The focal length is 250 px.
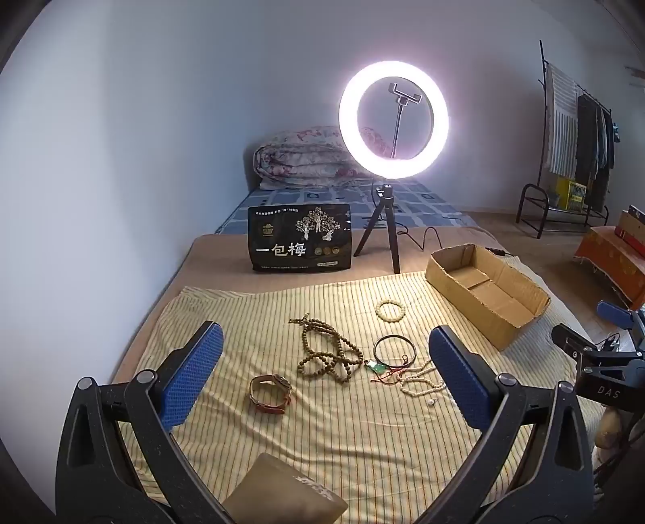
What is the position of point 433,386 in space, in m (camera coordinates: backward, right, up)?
(-0.297, 0.160, -0.191)

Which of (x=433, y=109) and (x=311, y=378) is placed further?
(x=433, y=109)

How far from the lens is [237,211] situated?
105.2cm

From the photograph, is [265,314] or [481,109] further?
[481,109]

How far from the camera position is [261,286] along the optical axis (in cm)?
52.6

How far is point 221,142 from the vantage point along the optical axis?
0.874 meters

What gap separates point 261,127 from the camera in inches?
57.76

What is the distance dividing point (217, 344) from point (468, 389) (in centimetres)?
10.5

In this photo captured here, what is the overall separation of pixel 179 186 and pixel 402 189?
1.091m

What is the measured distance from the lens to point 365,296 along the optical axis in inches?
19.33

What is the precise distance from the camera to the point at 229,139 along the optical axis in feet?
3.135

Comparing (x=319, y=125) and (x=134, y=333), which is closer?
(x=134, y=333)

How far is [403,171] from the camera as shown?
50.1cm

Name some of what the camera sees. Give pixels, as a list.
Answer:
- pearl necklace (419, 381)

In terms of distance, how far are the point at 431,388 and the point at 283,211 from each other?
455 mm

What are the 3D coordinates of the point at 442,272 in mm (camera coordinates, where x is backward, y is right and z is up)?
(-446, 234, -35)

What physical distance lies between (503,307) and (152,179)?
2.710 ft

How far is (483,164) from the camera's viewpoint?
1.677m
